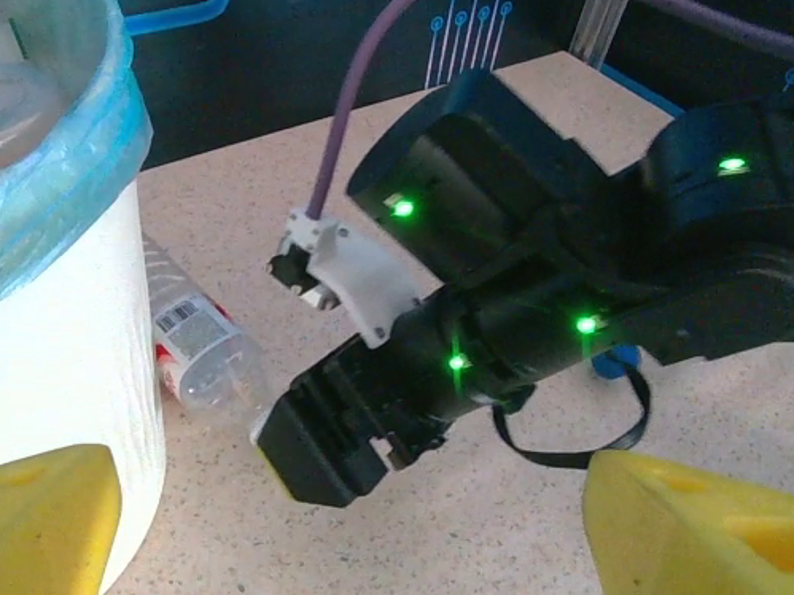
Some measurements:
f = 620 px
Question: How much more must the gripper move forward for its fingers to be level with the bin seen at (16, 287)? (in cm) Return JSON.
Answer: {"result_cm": 7.9}

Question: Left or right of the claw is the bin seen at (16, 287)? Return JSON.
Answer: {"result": "left"}

